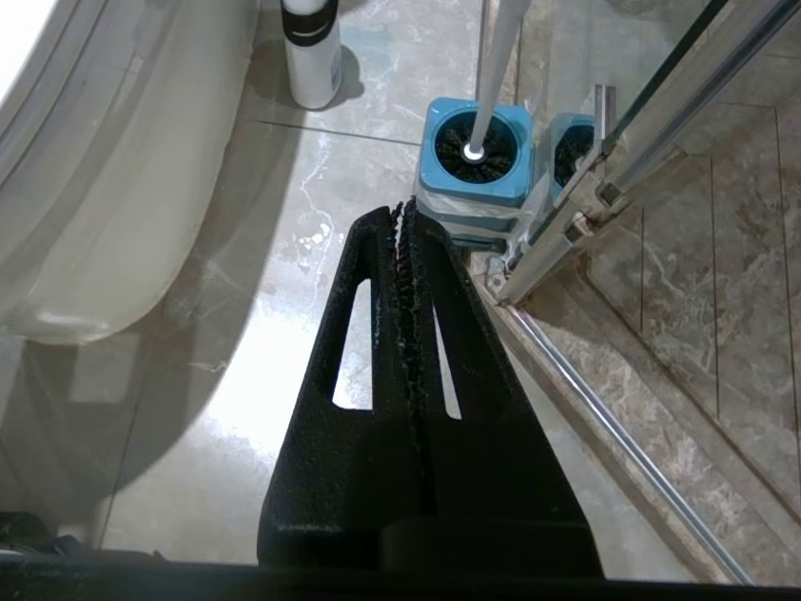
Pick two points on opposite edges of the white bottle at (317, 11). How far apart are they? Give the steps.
True span ≈ 5.8 cm
Opposite edges: (282, 13), (337, 10)
Span in the image = √((337 - 282)² + (13 - 10)²) = 55 px
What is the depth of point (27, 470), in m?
0.641
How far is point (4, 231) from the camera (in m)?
0.357
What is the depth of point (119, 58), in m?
0.394
